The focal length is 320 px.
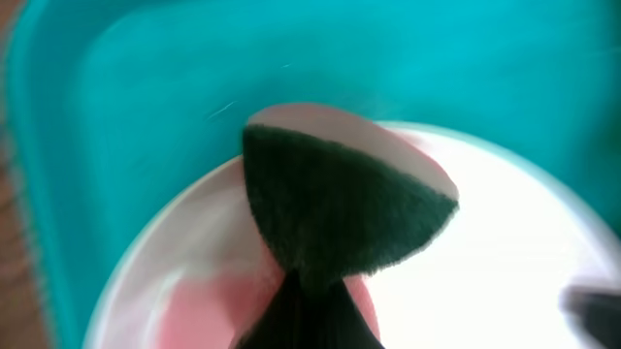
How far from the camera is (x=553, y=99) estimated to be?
12.4 centimetres

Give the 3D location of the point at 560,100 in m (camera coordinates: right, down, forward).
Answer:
(0.099, -0.030, 0.124)

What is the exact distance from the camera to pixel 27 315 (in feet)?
0.410

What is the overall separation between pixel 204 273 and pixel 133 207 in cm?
4.0

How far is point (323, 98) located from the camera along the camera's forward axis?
122mm

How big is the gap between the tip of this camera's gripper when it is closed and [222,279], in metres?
0.034

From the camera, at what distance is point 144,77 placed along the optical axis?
121mm

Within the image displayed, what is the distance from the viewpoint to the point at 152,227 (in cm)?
12.1

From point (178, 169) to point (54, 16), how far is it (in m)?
0.066

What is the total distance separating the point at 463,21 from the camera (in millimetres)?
122

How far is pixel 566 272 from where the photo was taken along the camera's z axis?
115mm

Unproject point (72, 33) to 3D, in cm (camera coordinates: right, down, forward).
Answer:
(-8.8, -5.2, 11.4)

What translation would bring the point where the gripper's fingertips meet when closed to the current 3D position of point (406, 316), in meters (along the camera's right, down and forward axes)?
(0.036, 0.019, 0.021)

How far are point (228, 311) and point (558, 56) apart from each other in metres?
0.159

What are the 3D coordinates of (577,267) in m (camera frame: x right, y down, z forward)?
(0.099, 0.034, 0.116)

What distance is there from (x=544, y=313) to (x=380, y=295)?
2.40 inches

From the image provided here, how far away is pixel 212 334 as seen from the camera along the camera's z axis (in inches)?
4.34

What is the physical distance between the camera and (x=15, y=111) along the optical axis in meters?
0.109

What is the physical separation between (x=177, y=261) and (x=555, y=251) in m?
0.137

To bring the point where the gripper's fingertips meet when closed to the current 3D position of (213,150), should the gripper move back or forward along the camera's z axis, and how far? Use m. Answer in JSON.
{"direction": "forward", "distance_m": 0.027}

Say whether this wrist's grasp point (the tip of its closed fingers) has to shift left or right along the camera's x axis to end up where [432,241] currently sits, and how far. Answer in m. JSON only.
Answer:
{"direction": "right", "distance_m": 0.045}

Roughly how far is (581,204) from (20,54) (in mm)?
216
